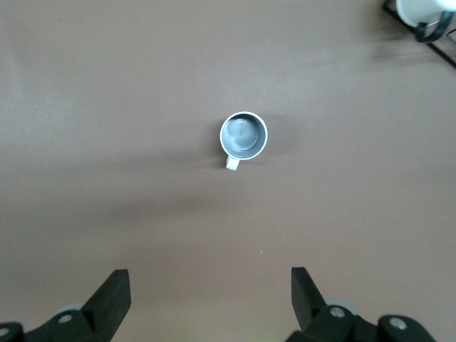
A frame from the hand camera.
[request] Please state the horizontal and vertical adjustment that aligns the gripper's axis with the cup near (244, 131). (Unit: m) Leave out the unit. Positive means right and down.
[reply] +0.04, -0.10
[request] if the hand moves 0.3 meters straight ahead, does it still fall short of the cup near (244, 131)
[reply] yes
